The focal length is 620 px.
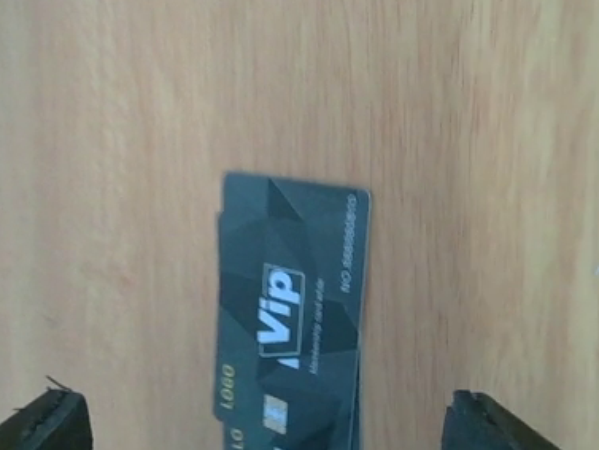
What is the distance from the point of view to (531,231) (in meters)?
0.15

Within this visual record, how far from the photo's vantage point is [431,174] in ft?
0.53

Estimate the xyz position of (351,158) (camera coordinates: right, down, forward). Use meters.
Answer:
(0.014, -0.019, 0.173)

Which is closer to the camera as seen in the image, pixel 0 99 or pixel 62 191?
pixel 62 191

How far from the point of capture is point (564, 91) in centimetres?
14.0

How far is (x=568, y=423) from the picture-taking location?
0.486ft

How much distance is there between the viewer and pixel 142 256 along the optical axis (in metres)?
0.23

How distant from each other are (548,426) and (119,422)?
0.543 ft

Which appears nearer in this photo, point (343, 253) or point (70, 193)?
point (343, 253)

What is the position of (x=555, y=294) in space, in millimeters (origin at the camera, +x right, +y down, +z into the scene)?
(58, 16, 146)

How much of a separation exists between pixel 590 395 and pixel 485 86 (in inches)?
2.93

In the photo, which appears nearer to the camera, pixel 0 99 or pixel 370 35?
pixel 370 35

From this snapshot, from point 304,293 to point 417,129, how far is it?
0.195 ft

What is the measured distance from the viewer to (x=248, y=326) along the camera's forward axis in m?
0.20

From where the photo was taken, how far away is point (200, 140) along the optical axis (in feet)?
0.67

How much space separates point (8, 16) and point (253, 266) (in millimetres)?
170

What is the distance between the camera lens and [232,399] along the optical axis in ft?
0.69

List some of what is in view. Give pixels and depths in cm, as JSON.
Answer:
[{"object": "dark grey-black rectangular card", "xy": [289, 339], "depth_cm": 19.2}]
